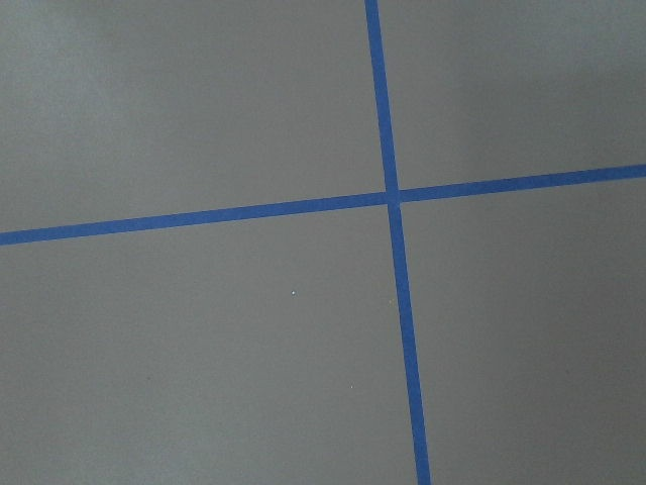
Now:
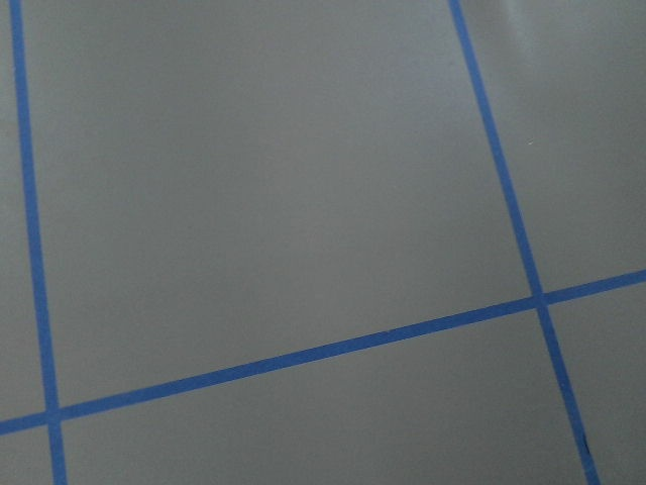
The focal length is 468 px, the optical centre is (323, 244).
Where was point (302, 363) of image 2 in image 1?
[637, 178]
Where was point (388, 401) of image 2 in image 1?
out of view
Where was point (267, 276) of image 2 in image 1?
[608, 86]
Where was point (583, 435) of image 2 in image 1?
out of view
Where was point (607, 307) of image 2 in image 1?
out of view
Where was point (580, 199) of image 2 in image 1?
out of view
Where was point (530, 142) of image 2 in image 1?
out of view
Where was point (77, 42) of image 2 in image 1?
out of view
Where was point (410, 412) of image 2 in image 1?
out of view
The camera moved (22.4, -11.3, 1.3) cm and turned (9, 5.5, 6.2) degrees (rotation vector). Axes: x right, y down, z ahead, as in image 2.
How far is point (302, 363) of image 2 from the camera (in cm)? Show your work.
Match in image 1: (637, 178)
Lens distortion: small
With the camera's turn undone = (637, 178) rotated by (-9, -5.5, -6.2) degrees = (567, 225)
Parallax in x = 567 − 302 = 265 px
Pixels from centre = 567 − 323 = 244 px
Depth = (focal length × move right − pixels from centre × move ahead) / parallax = (468 × 22.4 − 244 × 1.3) / 265 = (10483.2 − 317.2) / 265 = 10166 / 265 = 38.4 cm
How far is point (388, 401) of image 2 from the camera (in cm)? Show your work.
Match in image 1: out of view, so can't triangulate
Depth ≈ 37.9 cm
